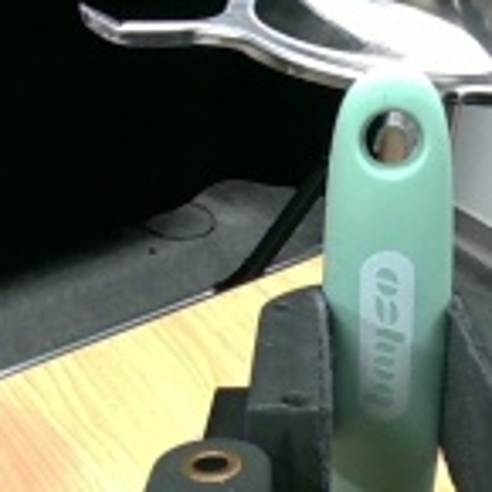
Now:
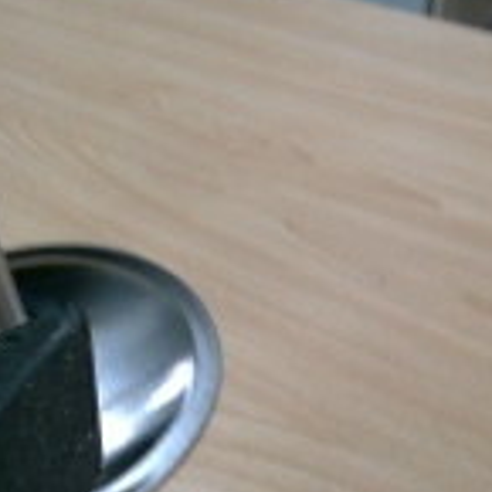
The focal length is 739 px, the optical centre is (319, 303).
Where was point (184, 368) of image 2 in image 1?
out of view
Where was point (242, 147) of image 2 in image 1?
out of view
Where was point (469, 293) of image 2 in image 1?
out of view
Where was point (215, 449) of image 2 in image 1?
out of view
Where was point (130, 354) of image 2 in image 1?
out of view
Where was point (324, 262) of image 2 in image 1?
out of view
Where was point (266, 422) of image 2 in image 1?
out of view
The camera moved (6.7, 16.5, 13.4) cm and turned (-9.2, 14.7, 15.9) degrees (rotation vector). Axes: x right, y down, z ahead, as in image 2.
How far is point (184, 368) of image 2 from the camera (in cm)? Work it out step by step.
In image 1: out of view, so can't triangulate
Estimated depth ≈ 27.7 cm
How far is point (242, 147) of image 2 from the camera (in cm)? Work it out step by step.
In image 1: out of view, so can't triangulate
Estimated depth ≈ 38.5 cm
